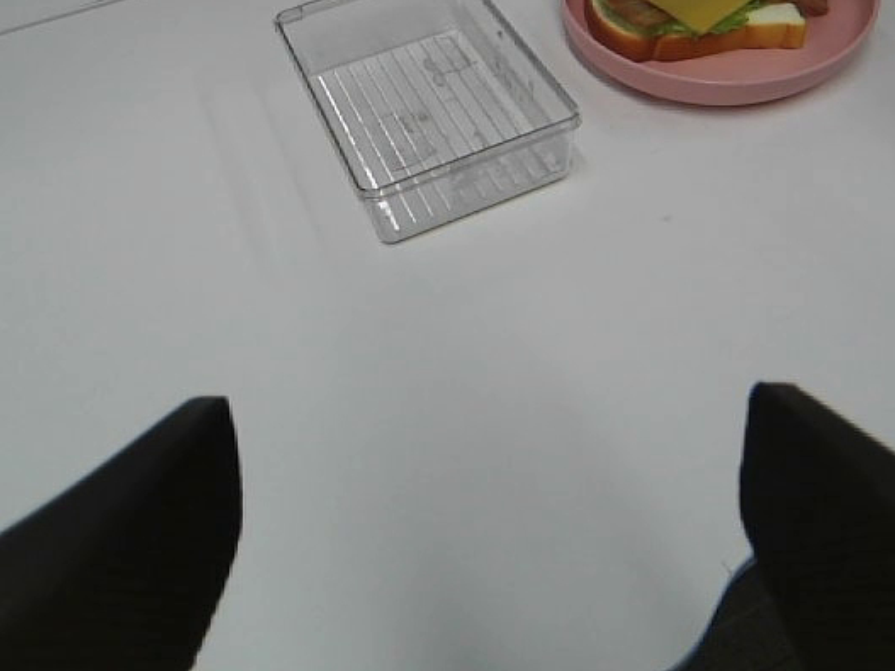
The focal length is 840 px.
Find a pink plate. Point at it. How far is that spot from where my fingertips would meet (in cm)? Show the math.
Where the fingertips would meet: at (484, 448), depth ≈ 12.1 cm
Pink plate: at (743, 77), depth ≈ 54.1 cm
Forward = object depth - fingertip depth = 54.1 - 12.1 = 42.0 cm
Right of the fingertips ≈ 16.6 cm
Down from the fingertips ≈ -12.9 cm
Total distance = √(forward² + right² + down²) = √(42.0² + 16.6² + (-12.9)²) = 47.0 cm
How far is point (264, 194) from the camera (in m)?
0.51
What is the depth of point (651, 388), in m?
0.41
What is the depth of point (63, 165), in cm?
54.3
